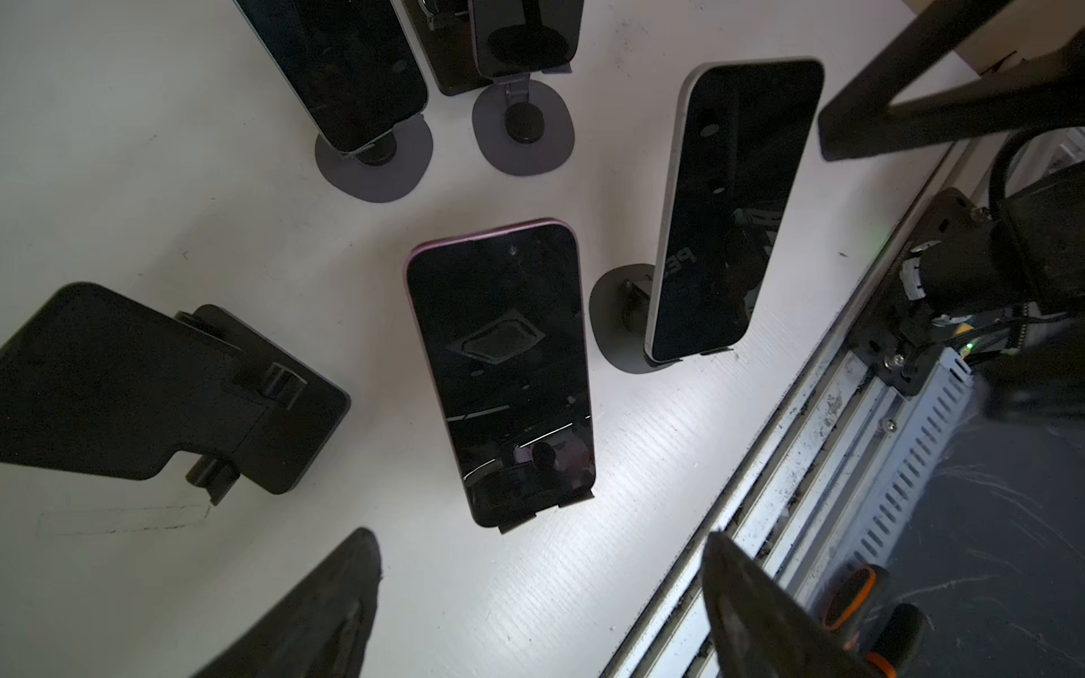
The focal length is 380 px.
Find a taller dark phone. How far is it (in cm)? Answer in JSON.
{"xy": [525, 34], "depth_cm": 23.7}
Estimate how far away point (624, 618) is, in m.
0.262
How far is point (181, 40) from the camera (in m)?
0.286
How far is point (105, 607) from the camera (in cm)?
22.1
